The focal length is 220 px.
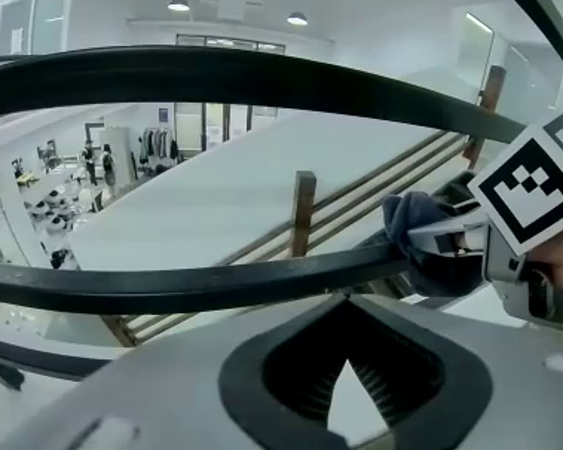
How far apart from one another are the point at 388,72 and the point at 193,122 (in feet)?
20.413

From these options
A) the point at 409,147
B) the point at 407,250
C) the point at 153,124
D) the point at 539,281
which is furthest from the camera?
the point at 153,124

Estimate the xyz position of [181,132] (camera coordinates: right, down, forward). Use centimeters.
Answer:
(-345.2, -293.5, 715.6)

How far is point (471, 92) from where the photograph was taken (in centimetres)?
146.7

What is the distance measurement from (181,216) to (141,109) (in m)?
6.682

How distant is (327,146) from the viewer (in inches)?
64.39

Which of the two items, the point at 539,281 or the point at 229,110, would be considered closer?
the point at 539,281

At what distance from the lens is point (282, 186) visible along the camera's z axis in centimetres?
177.9

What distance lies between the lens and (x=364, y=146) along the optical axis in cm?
167.2

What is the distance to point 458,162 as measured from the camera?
1.878 meters

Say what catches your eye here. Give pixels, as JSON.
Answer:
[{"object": "thin dark bar", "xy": [161, 279]}]

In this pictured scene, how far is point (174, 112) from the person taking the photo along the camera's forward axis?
6697 mm

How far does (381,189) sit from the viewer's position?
1900 mm

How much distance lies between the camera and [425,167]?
6.089 feet

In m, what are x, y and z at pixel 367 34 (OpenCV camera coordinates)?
(1.694, -4.206, 3.613)

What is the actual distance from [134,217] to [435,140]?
274.3 centimetres

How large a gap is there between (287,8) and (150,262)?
657.6 centimetres

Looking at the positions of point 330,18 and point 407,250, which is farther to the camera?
point 330,18
